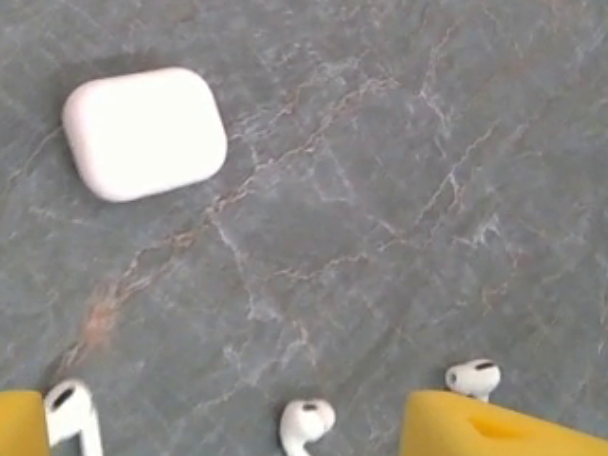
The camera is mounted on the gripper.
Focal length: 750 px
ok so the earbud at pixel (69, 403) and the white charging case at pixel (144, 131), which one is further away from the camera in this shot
The white charging case is more distant.

